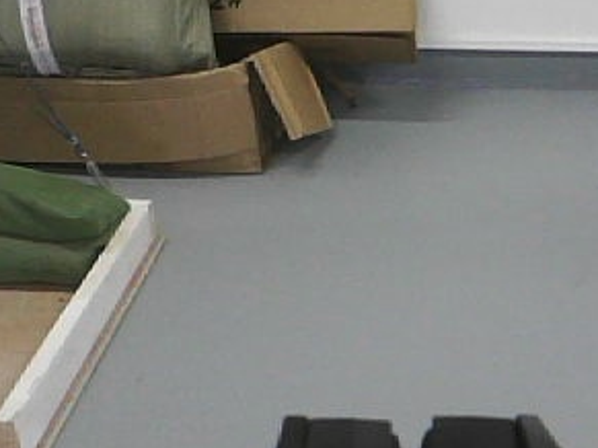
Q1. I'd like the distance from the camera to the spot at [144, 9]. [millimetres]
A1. roughly 2117 mm

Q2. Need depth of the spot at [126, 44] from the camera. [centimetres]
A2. roughly 212.1 cm

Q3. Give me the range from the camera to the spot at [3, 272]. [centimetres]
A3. roughly 186.0 cm

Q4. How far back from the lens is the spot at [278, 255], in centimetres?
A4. roughly 198.4 cm

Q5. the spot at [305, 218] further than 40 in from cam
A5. yes

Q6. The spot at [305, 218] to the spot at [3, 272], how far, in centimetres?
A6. roughly 58.7 cm

